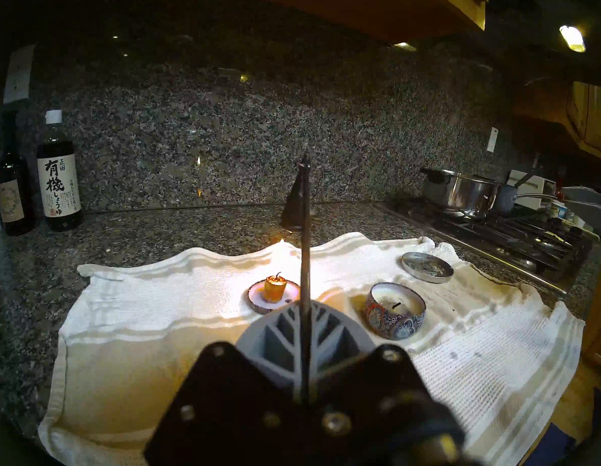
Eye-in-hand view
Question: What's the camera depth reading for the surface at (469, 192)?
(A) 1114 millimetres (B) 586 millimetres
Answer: (B) 586 millimetres

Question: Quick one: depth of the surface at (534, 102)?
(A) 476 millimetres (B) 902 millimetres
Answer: (B) 902 millimetres

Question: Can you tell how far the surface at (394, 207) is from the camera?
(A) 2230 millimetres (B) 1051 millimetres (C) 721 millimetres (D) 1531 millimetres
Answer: (C) 721 millimetres

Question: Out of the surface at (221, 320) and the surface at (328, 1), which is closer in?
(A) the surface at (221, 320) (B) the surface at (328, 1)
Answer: (A) the surface at (221, 320)

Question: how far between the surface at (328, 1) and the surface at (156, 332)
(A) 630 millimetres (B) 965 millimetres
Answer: (A) 630 millimetres

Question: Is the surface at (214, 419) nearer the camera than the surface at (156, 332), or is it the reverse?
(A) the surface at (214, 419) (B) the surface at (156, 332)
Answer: (A) the surface at (214, 419)

